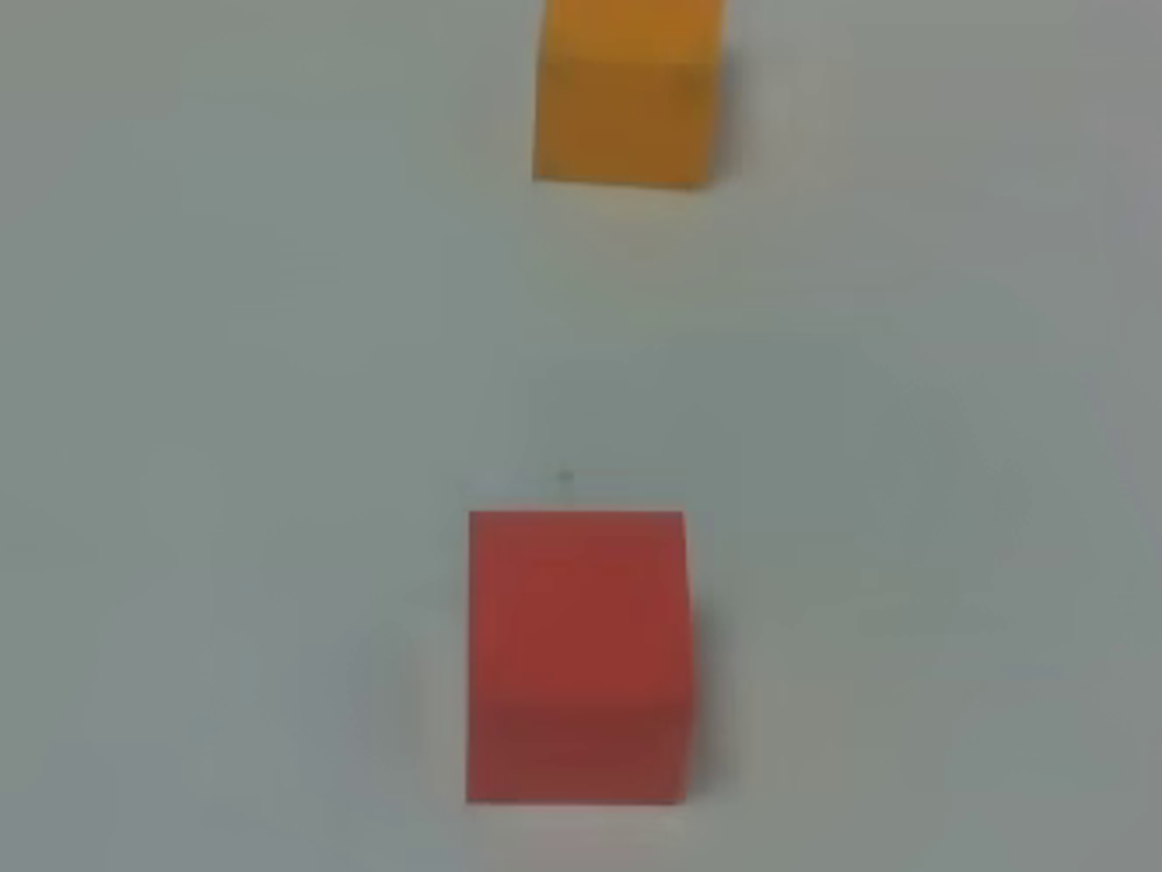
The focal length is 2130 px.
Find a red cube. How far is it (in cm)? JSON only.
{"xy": [582, 597], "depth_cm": 37.9}
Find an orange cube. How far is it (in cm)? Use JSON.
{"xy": [635, 5], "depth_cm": 48.3}
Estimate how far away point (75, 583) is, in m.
0.43
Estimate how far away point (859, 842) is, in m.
0.40
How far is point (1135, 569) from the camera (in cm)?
43.9
